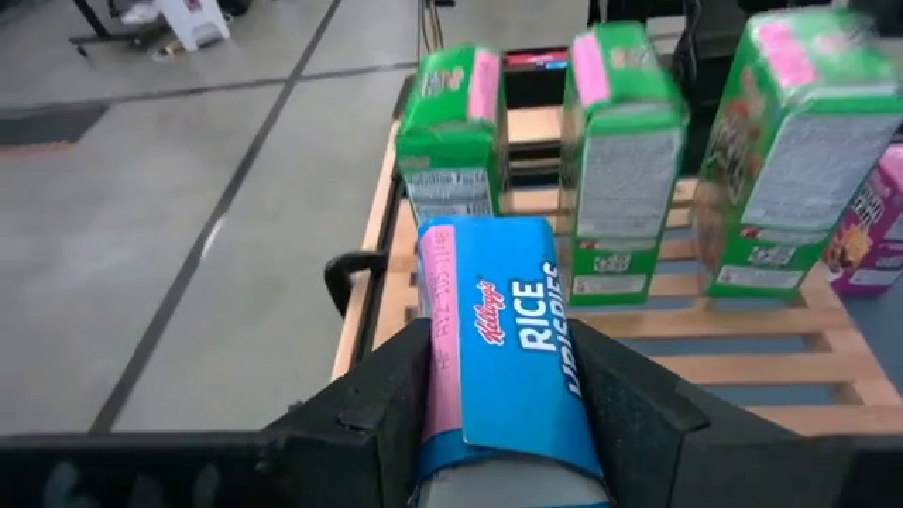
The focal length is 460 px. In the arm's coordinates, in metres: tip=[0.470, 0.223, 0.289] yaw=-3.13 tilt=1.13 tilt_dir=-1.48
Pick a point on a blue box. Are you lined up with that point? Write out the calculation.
Blue box: pixel (502, 346)
Going straight down, the gripper lands at: (497, 338)
Error right in the picture ≈ 0.002 m
Error up in the picture ≈ -0.012 m
Picture right, in the arm's axes = (cos(yaw), sin(yaw)) = (cos(-3.13), sin(-3.13)) = (-1.000, -0.012)
Picture up, in the arm's axes = (-sin(yaw), cos(yaw)) = (0.012, -1.000)
Move = error right × picture right + error up × picture up = 0.002 × (-1.000, -0.012) + (-0.012) × (0.012, -1.000) = (-0.002, 0.012) m
New position = tip + move = (0.470, 0.223) + (-0.002, 0.012) = (0.468, 0.235) m
Distance to move = √((-0.002)² + 0.012²) = 0.012 m
Lined up (within 0.02 m)? 0.012 < 0.02, so yes
